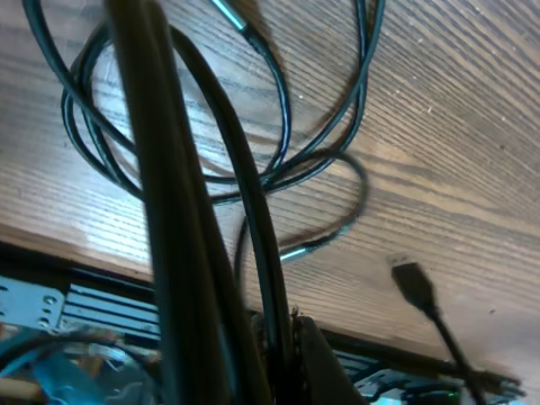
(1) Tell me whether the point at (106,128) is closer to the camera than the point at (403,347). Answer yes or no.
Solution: Yes.
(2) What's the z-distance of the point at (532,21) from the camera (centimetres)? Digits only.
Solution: 15.7
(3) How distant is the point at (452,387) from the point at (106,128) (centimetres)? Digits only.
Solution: 43.7
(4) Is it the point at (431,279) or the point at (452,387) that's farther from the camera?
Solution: point at (452,387)
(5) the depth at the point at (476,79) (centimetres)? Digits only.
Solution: 17.7
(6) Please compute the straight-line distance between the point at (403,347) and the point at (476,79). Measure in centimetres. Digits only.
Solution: 31.5
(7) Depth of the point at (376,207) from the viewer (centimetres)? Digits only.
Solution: 24.3
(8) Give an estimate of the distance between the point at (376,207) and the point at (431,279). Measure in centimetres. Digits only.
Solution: 10.9
